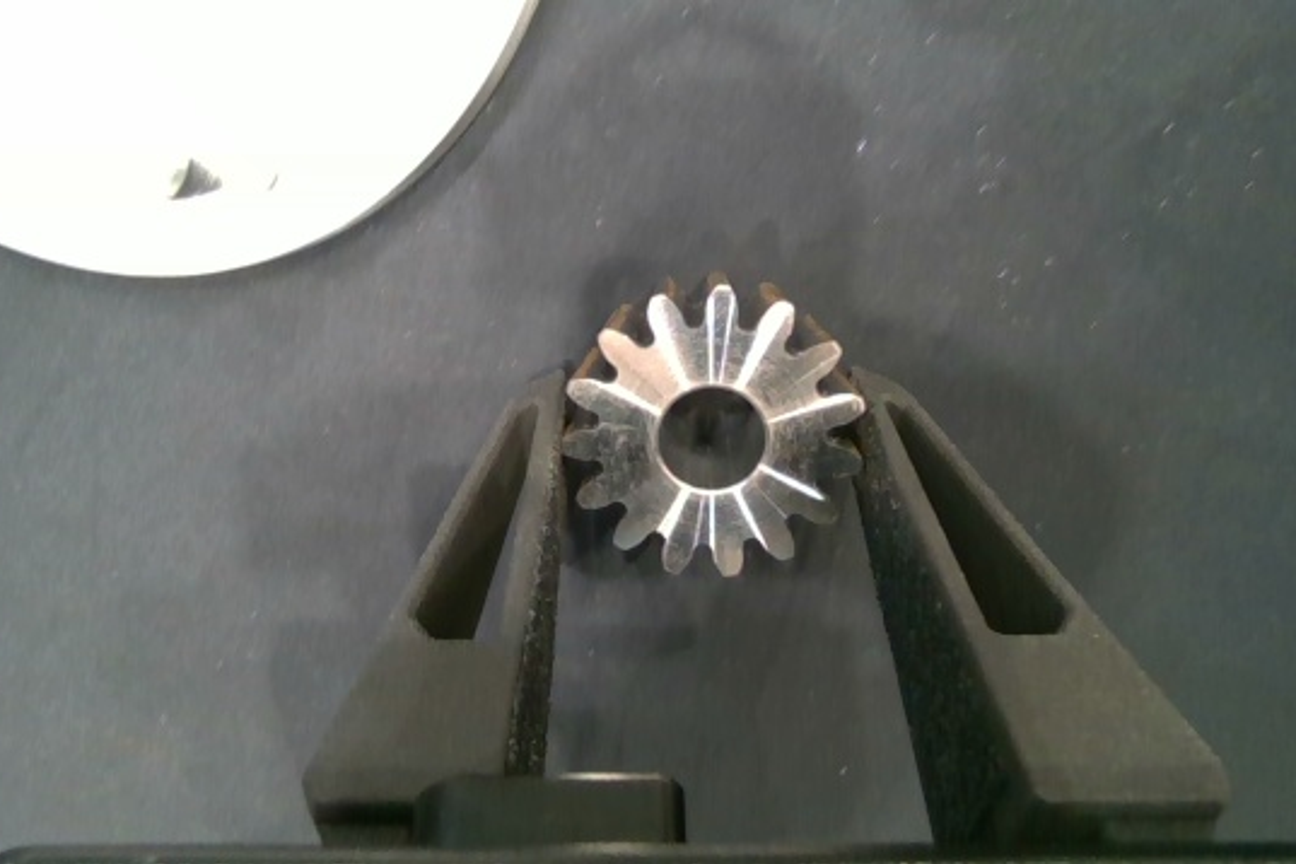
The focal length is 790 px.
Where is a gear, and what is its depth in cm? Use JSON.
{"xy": [713, 377], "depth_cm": 11.1}
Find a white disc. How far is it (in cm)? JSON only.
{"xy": [150, 136], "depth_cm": 12.3}
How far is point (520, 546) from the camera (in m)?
0.086
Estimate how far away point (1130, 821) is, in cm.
6.2
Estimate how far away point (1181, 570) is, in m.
0.134
